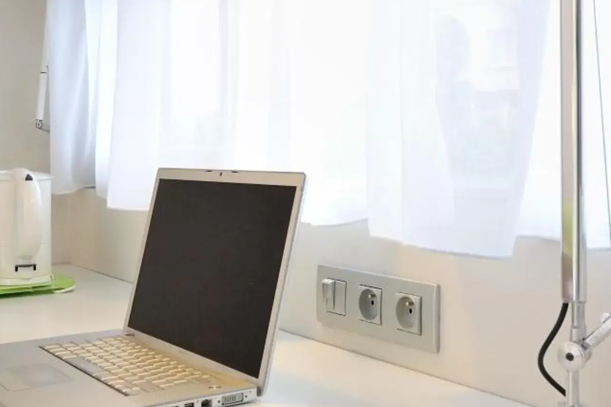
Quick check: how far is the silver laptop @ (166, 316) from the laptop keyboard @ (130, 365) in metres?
0.1 metres

